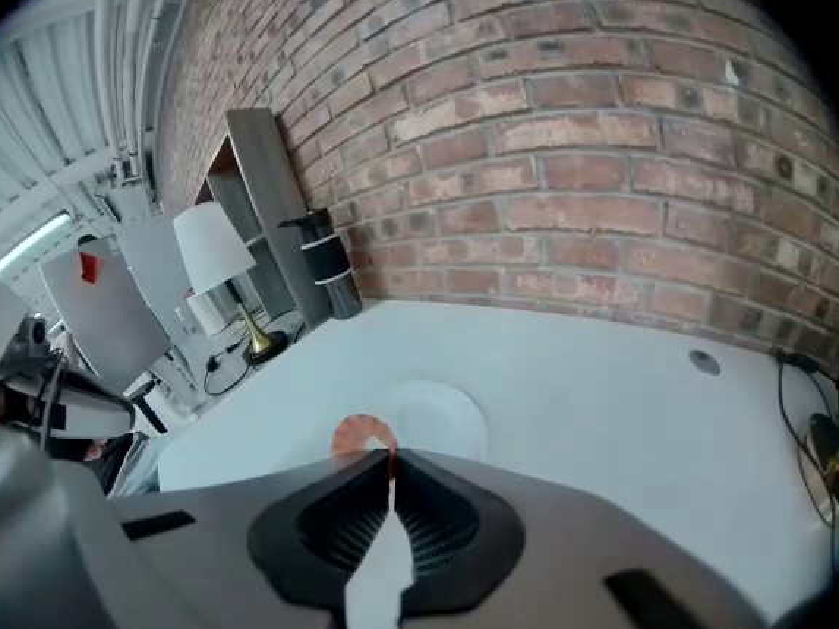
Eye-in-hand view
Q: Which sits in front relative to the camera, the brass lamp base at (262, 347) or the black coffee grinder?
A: the black coffee grinder
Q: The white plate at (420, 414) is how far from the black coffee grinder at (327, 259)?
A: around 36.4 cm
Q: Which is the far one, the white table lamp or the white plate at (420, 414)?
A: the white table lamp
